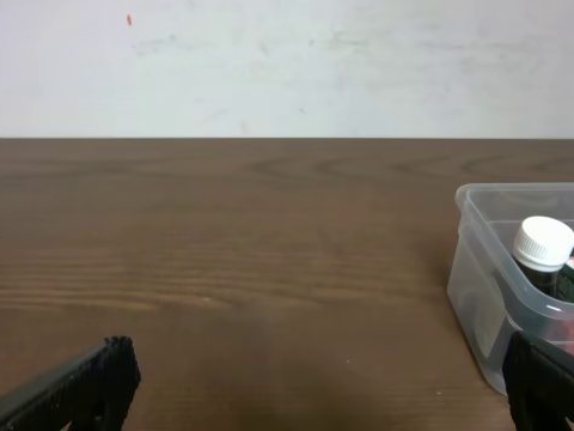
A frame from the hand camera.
Operator: Going by depth from the camera, is the spot at (340,107) the nearer one relative to the spot at (38,255)?
Robot: No.
Operator: Please tell me the depth of the spot at (346,218) as seen from the camera. In cm, please.
Robot: 43.2 cm.
Operator: The spot at (60,200) — depth? In cm, please.
Robot: 46.8 cm.
